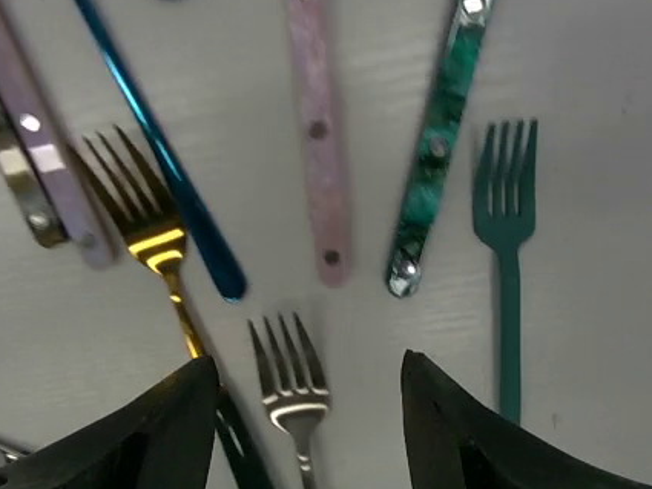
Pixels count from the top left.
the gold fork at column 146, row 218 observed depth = 226 millimetres
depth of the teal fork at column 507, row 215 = 226 millimetres
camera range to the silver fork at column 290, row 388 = 241 millimetres
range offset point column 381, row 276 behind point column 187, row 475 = 121 millimetres
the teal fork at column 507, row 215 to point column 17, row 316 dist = 195 millimetres
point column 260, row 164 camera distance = 225 millimetres
